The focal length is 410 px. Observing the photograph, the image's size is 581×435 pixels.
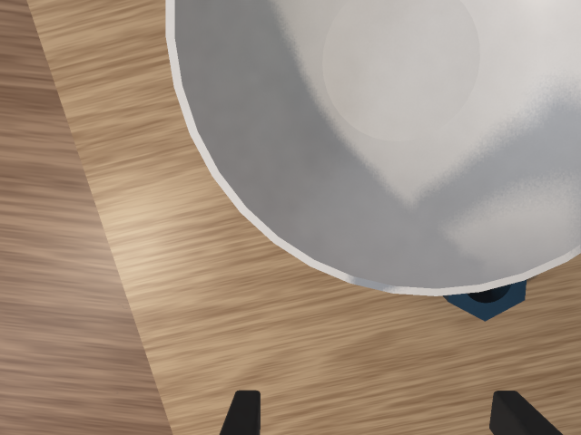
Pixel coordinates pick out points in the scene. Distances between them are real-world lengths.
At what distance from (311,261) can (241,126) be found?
0.221 ft

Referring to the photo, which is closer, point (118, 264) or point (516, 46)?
point (516, 46)

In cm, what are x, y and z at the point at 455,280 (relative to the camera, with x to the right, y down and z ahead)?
(6.4, 2.4, 15.9)

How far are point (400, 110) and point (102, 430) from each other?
25.5 cm

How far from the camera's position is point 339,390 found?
241 mm

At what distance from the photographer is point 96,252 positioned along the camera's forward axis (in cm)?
22.7

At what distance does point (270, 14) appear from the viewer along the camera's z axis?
0.609ft

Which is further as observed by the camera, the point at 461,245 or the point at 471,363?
the point at 471,363

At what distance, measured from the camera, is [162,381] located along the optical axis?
0.794 feet

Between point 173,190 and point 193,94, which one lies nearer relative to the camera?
point 193,94

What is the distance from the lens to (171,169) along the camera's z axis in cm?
21.7

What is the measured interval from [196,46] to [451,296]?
0.165 meters

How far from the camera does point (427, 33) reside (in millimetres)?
198

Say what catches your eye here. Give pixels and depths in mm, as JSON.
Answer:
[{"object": "bowl", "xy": [392, 132], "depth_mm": 207}]

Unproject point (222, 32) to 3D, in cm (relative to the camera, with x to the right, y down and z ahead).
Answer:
(-2.8, -7.6, 16.9)

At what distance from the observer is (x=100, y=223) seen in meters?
0.224

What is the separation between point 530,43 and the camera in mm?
191

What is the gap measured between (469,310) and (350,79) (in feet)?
0.430
